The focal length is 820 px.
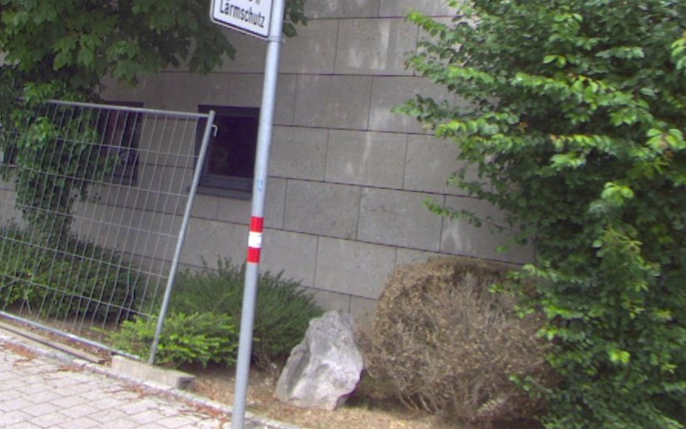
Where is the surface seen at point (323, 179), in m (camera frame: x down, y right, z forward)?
(-0.33, -0.21, 7.98)

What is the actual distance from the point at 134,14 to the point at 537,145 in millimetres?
3902

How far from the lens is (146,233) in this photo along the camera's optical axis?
29.3 feet

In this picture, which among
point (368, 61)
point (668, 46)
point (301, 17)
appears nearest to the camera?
point (668, 46)

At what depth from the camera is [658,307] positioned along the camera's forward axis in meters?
5.29

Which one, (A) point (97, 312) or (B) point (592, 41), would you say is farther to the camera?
(A) point (97, 312)

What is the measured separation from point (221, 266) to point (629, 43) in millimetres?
4453

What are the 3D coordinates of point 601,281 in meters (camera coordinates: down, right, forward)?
(0.38, 1.52, 5.25)

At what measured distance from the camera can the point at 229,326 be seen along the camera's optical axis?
634 cm

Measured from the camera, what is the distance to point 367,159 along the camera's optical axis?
778cm

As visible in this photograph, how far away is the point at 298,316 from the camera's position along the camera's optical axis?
6826 millimetres

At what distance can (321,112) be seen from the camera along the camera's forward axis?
7.99 m

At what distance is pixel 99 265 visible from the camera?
754 cm

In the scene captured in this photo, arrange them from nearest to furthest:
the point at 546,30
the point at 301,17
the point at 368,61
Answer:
the point at 546,30, the point at 301,17, the point at 368,61

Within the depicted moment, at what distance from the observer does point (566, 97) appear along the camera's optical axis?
16.1ft

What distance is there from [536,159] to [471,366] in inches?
51.9

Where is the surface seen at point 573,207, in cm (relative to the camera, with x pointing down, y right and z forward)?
(-5, 139, 537)

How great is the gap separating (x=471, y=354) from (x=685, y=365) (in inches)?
48.3

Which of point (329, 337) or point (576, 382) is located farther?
point (329, 337)

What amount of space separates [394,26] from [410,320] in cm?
309

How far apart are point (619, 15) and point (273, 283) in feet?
12.7

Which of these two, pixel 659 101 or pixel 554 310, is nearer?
pixel 659 101

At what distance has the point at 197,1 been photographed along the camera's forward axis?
7650 millimetres
